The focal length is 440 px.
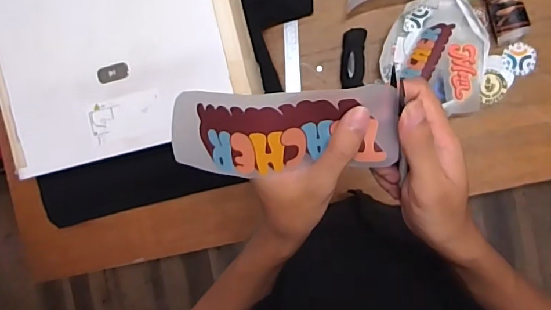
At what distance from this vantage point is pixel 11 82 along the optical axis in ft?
2.200

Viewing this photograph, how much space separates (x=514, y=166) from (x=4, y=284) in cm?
176.2

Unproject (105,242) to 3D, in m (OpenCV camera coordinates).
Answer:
(-0.324, 0.168, 0.833)

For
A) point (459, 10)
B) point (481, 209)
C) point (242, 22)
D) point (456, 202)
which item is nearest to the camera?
point (456, 202)

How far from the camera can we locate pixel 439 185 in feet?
0.947

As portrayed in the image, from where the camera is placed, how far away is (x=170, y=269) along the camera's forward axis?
5.309 feet

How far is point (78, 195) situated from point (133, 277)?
907mm

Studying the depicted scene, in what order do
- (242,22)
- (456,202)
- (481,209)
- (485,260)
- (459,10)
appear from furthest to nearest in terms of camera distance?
(481,209)
(459,10)
(242,22)
(485,260)
(456,202)

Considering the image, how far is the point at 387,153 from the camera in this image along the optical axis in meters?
0.300

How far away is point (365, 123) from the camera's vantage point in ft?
0.944

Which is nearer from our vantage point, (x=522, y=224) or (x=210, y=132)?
(x=210, y=132)

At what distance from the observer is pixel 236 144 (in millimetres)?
304

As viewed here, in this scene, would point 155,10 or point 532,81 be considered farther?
point 532,81

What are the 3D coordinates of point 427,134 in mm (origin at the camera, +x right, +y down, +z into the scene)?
(99, -13, 282)

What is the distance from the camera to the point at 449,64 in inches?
28.22

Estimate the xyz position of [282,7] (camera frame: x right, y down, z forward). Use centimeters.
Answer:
(1.2, -25.2, 74.3)

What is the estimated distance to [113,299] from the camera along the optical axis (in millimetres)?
1632

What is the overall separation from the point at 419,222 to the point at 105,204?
69.3 centimetres

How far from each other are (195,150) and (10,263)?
5.358 feet

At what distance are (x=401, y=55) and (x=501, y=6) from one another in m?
0.171

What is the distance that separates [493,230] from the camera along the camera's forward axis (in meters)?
1.525

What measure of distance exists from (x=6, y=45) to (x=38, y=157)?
178 mm

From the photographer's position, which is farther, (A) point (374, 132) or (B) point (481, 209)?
(B) point (481, 209)
